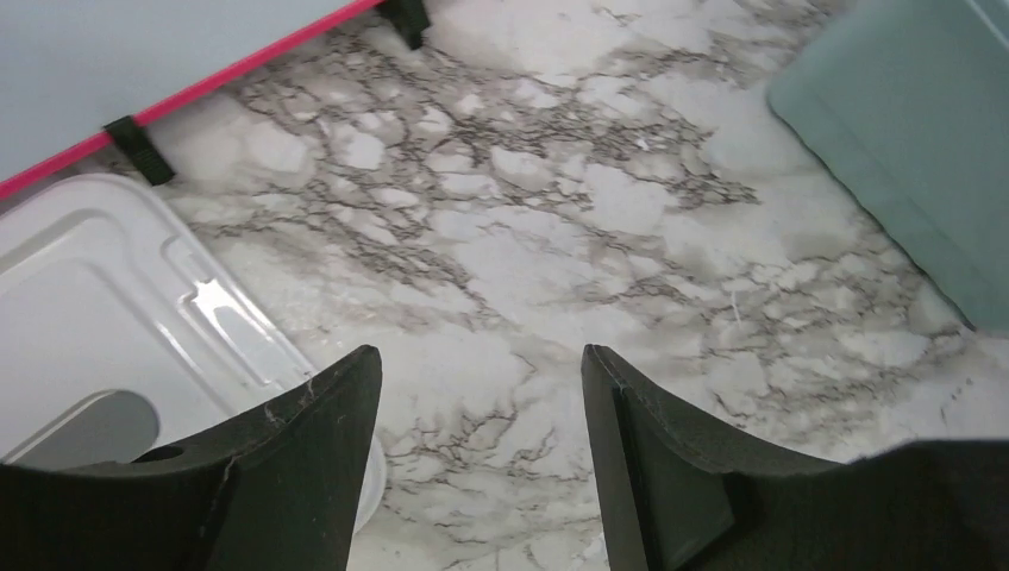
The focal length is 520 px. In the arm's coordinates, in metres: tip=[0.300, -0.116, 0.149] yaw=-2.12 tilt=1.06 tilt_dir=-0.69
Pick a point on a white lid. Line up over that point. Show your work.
White lid: at (94, 296)
Spot straight below the gripper: (431, 368)
Gap right in the image ≈ -0.156 m
Gap up in the image ≈ 0.030 m
Image right, in the arm's axes = (cos(yaw), sin(yaw)) = (cos(-2.12), sin(-2.12)) = (-0.522, -0.853)
Image up, in the arm's axes = (-sin(yaw), cos(yaw)) = (0.853, -0.522)
Move = gap right × image right + gap up × image up = -0.156 × (-0.522, -0.853) + 0.030 × (0.853, -0.522) = (0.107, 0.117) m
New position = tip + move = (0.300, -0.116) + (0.107, 0.117) = (0.407, 0.001) m
Length of the move = √(0.107² + 0.117²) = 0.159 m
Lined up to begin with (within 0.02 m)? 0.159 ≥ 0.02, so no
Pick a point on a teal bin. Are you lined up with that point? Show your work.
Teal bin: at (906, 143)
Spot straight below the gripper: (431, 368)
Gap right in the image ≈ 0.263 m
Gap up in the image ≈ 0.128 m
Image right, in the arm's axes = (cos(yaw), sin(yaw)) = (cos(-2.12), sin(-2.12)) = (-0.522, -0.853)
Image up, in the arm's axes = (-sin(yaw), cos(yaw)) = (0.853, -0.522)
Move = gap right × image right + gap up × image up = 0.263 × (-0.522, -0.853) + 0.128 × (0.853, -0.522) = (-0.028, -0.291) m
New position = tip + move = (0.300, -0.116) + (-0.028, -0.291) = (0.272, -0.407) m
Length of the move = √((-0.028)² + (-0.291)²) = 0.292 m
Lined up (within 0.02 m)? 0.292 ≥ 0.02, so no
